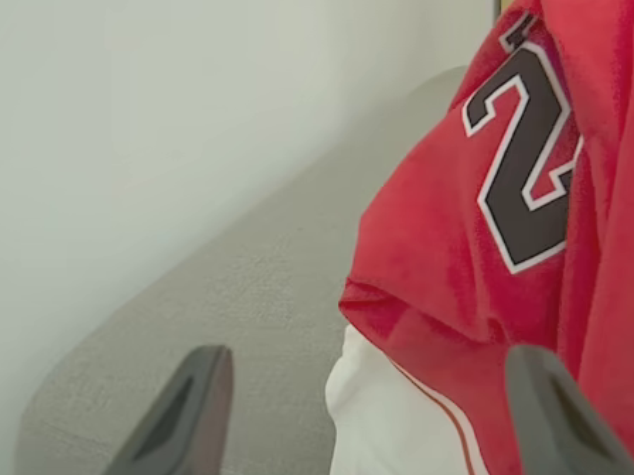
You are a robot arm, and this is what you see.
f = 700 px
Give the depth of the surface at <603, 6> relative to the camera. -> About 22.2 cm
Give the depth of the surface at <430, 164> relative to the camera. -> About 28.5 cm
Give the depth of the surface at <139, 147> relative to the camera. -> About 69.9 cm
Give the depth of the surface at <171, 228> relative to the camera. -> About 75.6 cm
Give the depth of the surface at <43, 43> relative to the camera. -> About 58.1 cm
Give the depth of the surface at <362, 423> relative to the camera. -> About 36.6 cm
